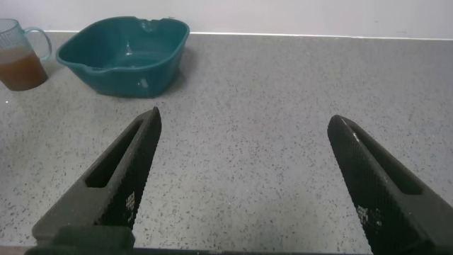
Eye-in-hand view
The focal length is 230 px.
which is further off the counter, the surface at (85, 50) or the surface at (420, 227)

The surface at (420, 227)

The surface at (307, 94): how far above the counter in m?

About 0.000m

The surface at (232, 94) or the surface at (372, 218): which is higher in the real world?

The surface at (372, 218)

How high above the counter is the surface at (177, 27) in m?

About 0.070m

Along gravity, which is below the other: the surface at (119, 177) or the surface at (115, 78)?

The surface at (115, 78)

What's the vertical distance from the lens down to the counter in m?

About 0.260m

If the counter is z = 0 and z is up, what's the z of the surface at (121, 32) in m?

About 0.054m

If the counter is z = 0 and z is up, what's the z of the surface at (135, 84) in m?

About 0.041m

